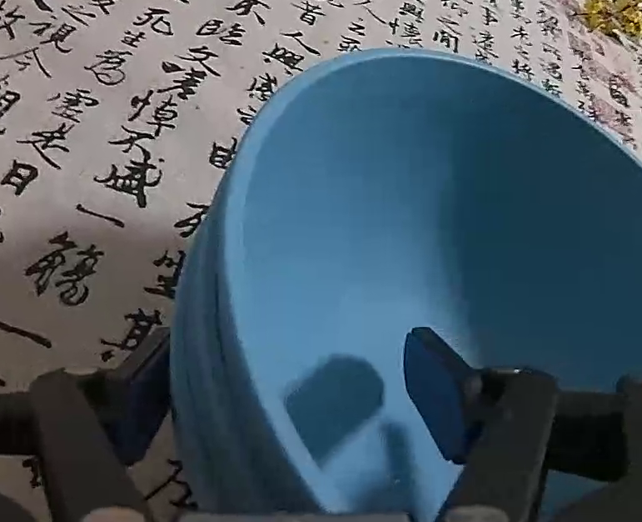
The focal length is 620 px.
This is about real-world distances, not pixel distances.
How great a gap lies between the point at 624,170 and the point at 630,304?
41mm

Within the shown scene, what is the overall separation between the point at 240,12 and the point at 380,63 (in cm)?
19.6

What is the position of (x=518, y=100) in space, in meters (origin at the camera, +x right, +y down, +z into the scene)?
(0.057, -0.045, 0.168)

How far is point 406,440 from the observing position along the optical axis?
0.167 meters

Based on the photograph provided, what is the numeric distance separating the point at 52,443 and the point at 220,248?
1.56 inches

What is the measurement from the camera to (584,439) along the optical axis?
96mm

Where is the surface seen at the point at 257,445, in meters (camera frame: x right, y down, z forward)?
(-0.009, 0.026, 0.086)

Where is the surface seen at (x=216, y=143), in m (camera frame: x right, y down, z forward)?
(-0.044, -0.050, 0.259)

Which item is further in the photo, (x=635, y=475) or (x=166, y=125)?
(x=166, y=125)

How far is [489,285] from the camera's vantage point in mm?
194

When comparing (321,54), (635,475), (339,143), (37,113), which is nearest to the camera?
(635,475)

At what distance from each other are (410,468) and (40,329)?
0.123m

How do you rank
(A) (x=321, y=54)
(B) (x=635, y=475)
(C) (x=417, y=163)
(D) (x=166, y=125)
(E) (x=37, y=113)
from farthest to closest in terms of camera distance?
(A) (x=321, y=54)
(D) (x=166, y=125)
(E) (x=37, y=113)
(C) (x=417, y=163)
(B) (x=635, y=475)

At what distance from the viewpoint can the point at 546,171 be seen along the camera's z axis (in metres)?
0.179

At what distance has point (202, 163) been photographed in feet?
0.825

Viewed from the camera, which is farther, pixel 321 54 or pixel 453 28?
pixel 453 28

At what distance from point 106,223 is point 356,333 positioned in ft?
0.344

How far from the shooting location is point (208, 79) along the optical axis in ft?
0.908

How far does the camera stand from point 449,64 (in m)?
0.156

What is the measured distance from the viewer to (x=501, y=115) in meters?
0.170

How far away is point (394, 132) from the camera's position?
0.164 m

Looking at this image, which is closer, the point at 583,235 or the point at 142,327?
the point at 583,235

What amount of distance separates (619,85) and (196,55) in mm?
383
